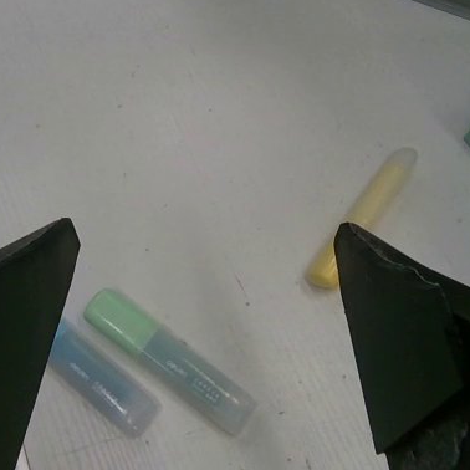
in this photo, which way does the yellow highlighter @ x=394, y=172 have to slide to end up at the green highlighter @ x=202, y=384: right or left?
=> left
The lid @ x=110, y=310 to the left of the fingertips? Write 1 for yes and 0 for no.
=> 1
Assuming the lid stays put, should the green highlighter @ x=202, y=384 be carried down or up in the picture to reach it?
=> up
